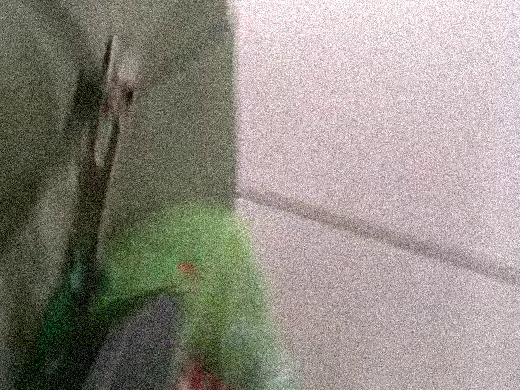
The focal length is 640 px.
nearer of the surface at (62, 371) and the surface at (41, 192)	The surface at (62, 371).
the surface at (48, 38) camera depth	0.085 m.
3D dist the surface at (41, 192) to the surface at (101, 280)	0.019 m.
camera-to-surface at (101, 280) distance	0.104 m.
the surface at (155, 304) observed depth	0.085 m.
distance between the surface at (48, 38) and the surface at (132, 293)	0.044 m.
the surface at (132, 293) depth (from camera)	0.109 m.
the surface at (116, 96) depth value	0.103 m.
